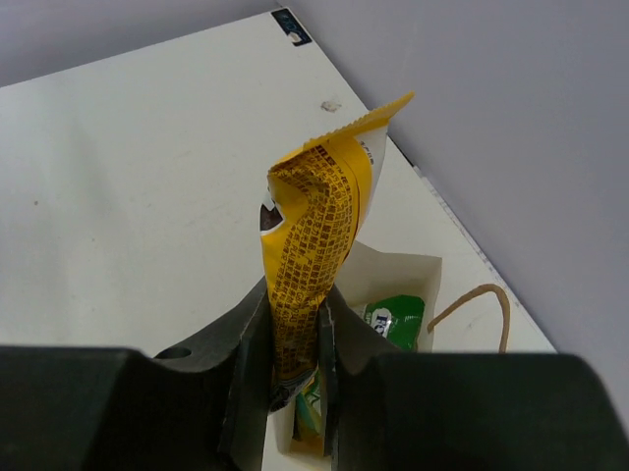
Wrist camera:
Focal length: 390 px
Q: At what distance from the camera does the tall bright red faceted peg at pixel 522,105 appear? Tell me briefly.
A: I can't see the tall bright red faceted peg here.
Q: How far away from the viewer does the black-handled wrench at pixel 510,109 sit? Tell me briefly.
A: I can't see the black-handled wrench here.
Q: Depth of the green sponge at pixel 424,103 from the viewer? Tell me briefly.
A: I can't tell, because I don't see any green sponge.
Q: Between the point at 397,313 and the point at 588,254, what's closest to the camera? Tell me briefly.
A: The point at 397,313 sits closer.
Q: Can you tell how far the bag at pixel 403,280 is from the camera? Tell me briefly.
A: Close to 295 millimeters.
